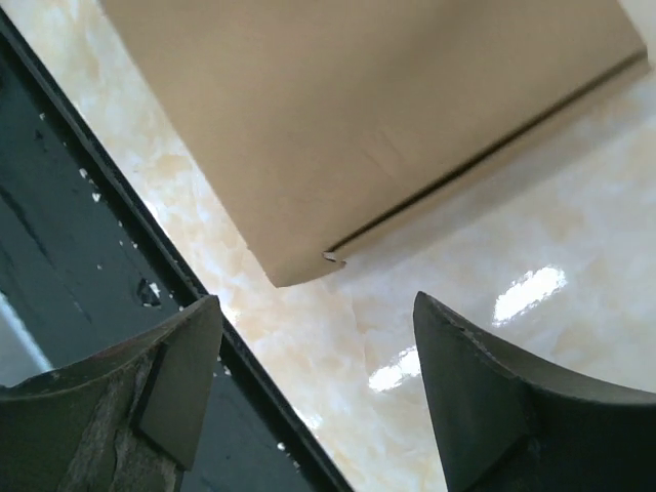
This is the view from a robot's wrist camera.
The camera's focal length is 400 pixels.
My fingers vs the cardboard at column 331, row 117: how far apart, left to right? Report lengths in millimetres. Around 5 mm right.
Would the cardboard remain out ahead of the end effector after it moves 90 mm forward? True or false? False
